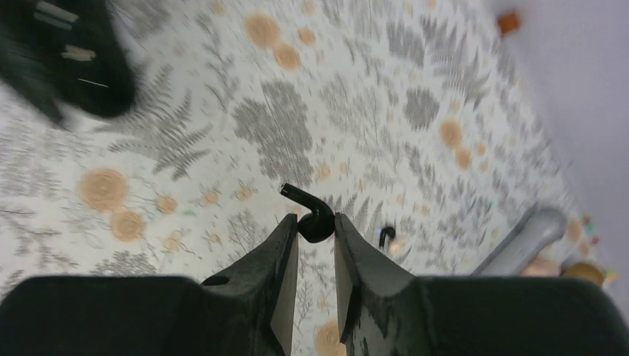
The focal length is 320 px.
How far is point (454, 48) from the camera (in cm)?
47.0
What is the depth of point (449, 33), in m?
0.469
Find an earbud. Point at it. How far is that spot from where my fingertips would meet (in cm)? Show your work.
Where the fingertips would meet: at (315, 221), depth ≈ 14.9 cm
Earbud: at (315, 226), depth ≈ 14.3 cm
Forward = object depth − fingertip depth = 14.3 − 14.9 = -0.6 cm
Right of the fingertips ≈ 0.0 cm
Down from the fingertips ≈ 0.2 cm
Straight-line distance = √(forward² + right² + down²) = √((-0.6)² + 0.0² + 0.2²) = 0.6 cm
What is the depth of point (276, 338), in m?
0.072
